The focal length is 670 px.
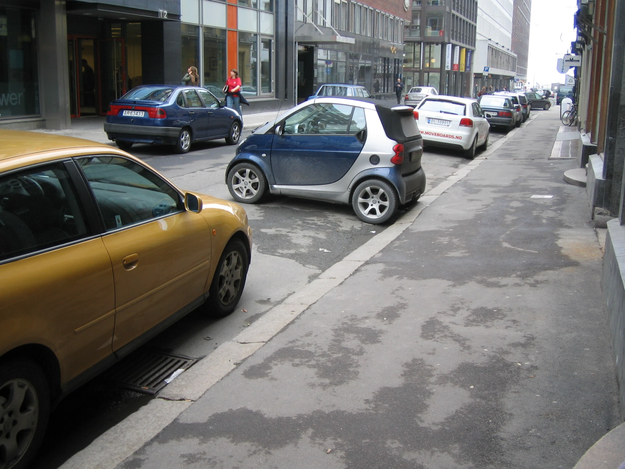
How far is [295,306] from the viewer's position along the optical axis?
5.86m

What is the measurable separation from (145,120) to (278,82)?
1975cm

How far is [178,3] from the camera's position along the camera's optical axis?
23.2 meters

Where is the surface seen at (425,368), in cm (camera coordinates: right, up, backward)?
(76, -90, -448)

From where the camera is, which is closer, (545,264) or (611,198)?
(545,264)

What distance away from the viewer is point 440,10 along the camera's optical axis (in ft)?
243

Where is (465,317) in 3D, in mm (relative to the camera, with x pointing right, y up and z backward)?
(1254, -679, -5453)

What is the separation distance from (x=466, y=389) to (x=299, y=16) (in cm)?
3430

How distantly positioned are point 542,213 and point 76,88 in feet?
58.5

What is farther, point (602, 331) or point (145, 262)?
point (602, 331)

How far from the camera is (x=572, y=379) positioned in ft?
14.1

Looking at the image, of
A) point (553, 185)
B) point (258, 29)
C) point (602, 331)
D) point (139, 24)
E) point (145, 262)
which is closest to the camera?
point (145, 262)

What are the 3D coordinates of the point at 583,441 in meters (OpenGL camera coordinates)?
(1.44, -1.10, -3.54)

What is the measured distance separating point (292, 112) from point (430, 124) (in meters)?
8.89

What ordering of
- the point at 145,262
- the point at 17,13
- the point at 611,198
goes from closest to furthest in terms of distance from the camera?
the point at 145,262 → the point at 611,198 → the point at 17,13

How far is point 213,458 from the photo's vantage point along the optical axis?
3.42 m

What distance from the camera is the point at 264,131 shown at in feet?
32.7

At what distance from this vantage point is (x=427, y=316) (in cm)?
551

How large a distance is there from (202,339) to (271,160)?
5.04 m

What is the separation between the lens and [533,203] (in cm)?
1079

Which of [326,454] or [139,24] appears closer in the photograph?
[326,454]

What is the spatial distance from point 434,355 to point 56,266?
2608mm

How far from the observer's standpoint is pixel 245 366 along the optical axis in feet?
15.0
